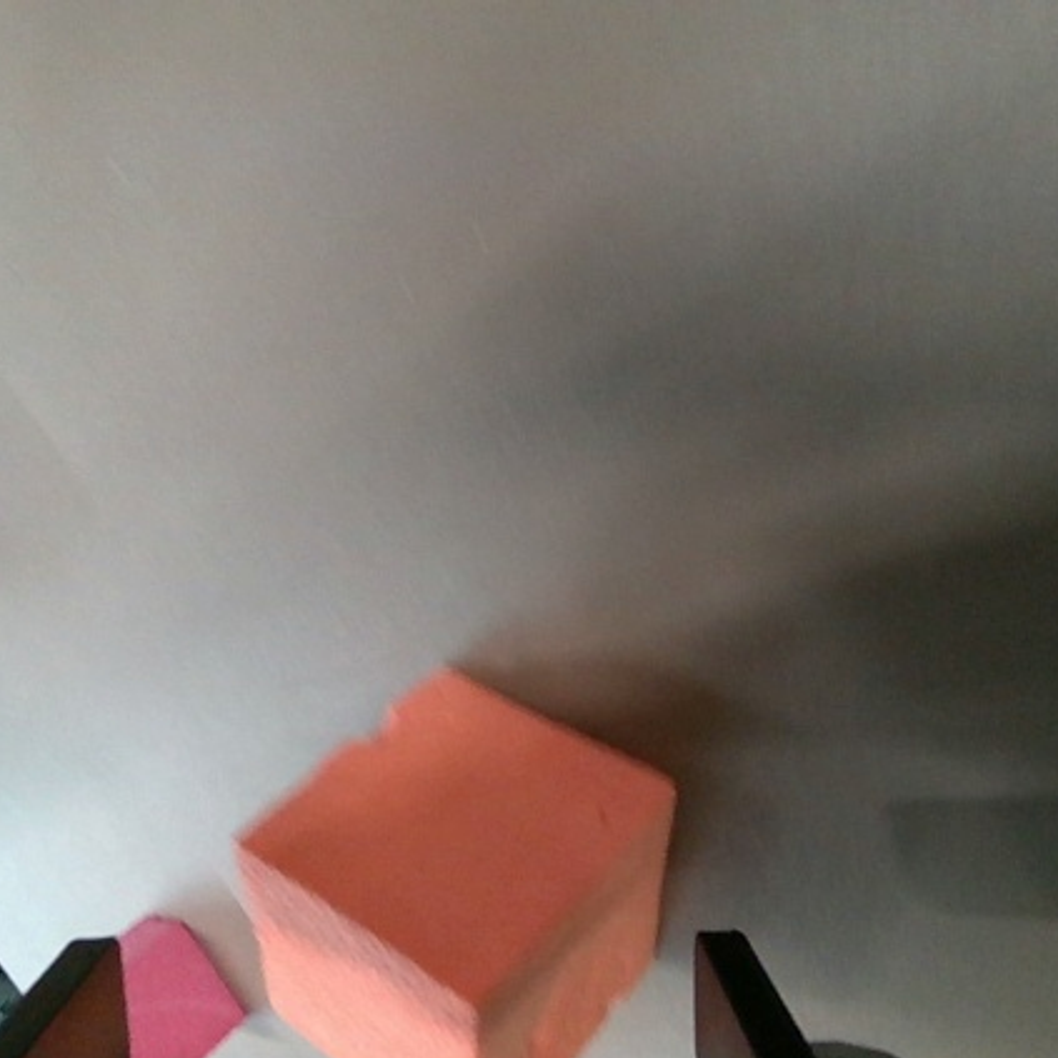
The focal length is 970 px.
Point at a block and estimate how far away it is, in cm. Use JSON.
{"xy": [451, 889], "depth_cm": 16.9}
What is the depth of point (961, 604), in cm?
13.3
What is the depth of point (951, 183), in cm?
11.0
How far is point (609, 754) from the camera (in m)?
0.192
